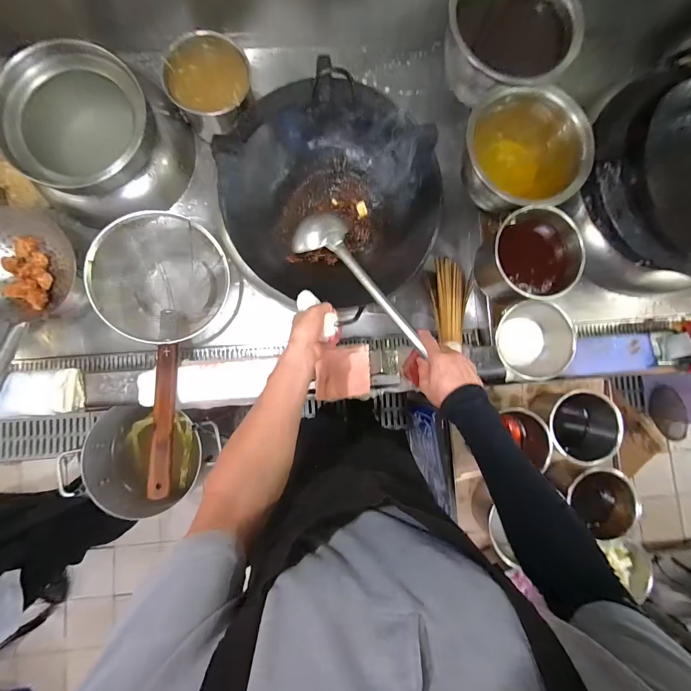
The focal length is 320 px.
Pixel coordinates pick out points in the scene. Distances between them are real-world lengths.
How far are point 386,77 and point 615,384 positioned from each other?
158.3 centimetres

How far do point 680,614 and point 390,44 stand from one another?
207.2 centimetres

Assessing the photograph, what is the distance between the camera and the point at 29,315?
726 millimetres

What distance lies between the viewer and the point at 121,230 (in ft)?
2.333

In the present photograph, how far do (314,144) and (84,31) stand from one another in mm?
731

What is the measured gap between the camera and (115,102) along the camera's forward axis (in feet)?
2.429

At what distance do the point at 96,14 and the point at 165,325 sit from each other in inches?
33.06

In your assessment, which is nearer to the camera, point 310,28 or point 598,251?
point 598,251

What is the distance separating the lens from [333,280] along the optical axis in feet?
2.472

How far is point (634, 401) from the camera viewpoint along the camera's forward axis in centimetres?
149.0

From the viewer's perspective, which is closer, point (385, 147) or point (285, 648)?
point (285, 648)

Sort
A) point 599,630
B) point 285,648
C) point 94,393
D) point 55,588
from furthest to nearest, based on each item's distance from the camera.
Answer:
point 55,588 > point 94,393 > point 599,630 > point 285,648

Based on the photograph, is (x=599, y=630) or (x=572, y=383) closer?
(x=599, y=630)

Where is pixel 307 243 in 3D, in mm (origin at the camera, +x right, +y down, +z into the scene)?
(-77, -208, 649)

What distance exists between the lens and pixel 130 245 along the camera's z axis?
0.732 m

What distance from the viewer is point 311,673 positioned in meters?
0.198

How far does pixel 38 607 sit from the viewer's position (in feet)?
4.247

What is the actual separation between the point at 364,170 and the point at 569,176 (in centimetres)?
42.9

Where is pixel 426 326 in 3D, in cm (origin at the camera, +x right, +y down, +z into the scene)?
(20.8, -4.8, 82.1)

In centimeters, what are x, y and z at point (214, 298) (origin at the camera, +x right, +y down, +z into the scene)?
(-32.9, -11.8, 80.5)

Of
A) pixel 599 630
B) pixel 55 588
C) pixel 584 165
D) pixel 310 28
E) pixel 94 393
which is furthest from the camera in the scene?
pixel 55 588

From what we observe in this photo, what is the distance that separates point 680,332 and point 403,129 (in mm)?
787

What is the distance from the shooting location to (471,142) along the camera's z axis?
0.655m
